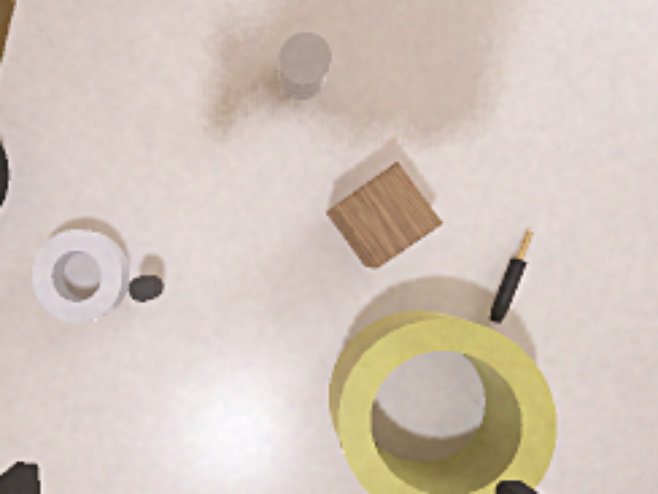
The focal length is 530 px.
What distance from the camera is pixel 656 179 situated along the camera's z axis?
0.364 meters

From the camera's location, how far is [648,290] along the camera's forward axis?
36.2 centimetres

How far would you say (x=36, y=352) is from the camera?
31.4cm

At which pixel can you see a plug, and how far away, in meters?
[511,282], 0.343 meters

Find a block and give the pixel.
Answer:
(384,217)

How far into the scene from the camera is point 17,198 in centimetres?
31.6

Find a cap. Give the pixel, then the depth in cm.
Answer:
[146, 287], 29.6 cm

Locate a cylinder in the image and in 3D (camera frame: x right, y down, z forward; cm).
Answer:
(303, 66), at (-2.0, -10.2, 31.2)

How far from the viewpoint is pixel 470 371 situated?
34.8 cm
